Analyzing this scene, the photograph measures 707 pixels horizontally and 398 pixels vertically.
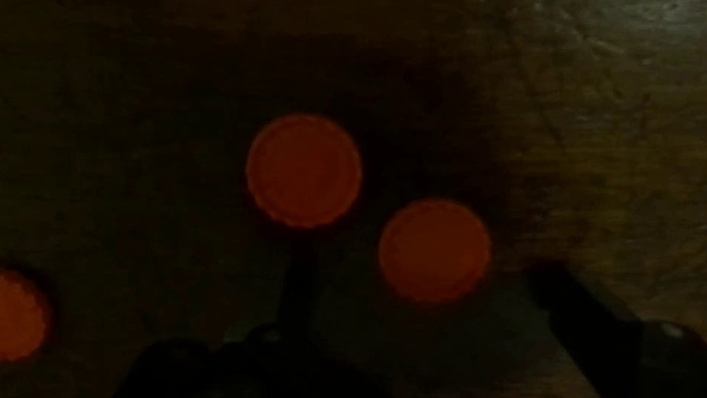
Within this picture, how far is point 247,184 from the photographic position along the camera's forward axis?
153 millimetres

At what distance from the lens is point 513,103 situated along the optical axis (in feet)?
0.48

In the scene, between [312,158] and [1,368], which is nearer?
[312,158]

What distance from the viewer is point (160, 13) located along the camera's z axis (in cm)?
13.8

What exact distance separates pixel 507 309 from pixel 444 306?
0.02 metres

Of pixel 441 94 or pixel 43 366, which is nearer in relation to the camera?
pixel 441 94

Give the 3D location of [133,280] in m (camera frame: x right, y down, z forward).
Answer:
(-0.068, 0.025, 0.167)

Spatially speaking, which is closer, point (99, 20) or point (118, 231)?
point (99, 20)

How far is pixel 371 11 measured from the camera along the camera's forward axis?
138 mm

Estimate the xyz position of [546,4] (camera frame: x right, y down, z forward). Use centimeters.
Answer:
(4.7, -4.7, 13.7)

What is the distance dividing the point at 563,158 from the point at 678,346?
0.183 feet

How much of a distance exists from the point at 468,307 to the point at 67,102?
129 mm

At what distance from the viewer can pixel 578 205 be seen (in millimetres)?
157

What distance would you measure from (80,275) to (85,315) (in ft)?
0.05

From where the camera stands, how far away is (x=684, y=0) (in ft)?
0.45

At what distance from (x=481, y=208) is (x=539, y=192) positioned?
0.053ft

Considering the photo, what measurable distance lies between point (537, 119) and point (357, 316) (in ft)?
0.26

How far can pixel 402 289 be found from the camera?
0.16 m

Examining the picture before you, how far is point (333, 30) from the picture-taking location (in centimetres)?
13.9

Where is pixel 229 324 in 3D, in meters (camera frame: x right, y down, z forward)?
(-0.040, 0.040, 0.172)

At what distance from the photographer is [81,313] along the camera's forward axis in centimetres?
17.2
